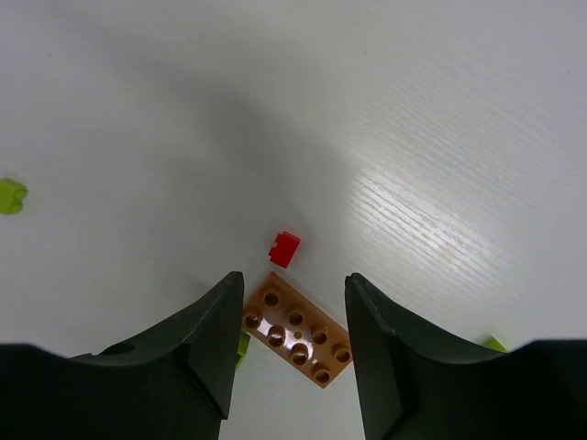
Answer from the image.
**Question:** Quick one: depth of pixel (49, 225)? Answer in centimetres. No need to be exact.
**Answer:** About 19 centimetres.

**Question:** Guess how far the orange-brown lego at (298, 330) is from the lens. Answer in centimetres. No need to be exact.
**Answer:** Approximately 19 centimetres.

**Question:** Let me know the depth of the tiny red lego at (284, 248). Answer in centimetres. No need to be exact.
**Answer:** 18 centimetres.

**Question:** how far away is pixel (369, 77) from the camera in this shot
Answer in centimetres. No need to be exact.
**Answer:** About 17 centimetres.

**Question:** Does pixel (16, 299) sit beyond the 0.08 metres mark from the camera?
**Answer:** Yes.

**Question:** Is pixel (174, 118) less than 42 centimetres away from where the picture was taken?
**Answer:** Yes.

